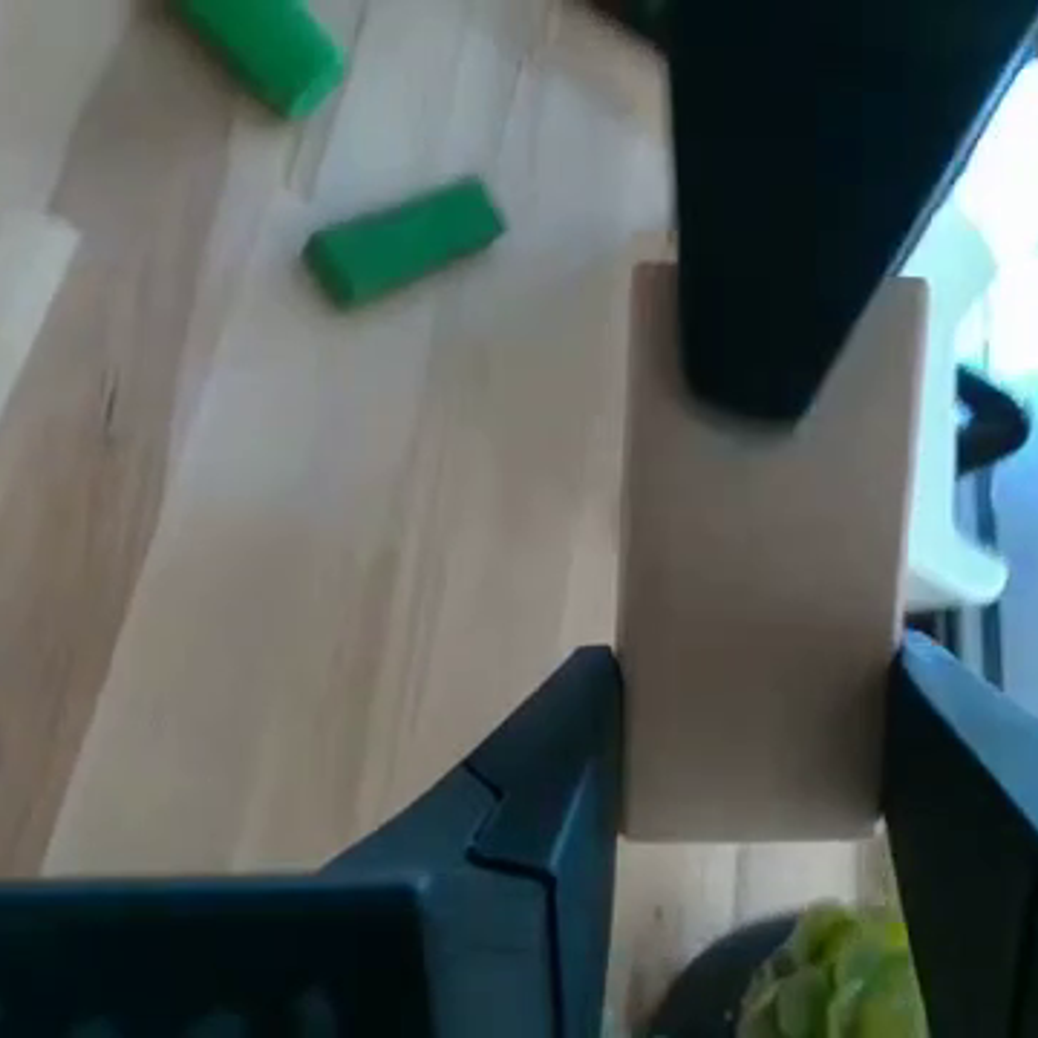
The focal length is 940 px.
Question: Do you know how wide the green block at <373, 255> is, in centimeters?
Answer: 2.6 cm

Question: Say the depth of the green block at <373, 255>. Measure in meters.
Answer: 0.316 m

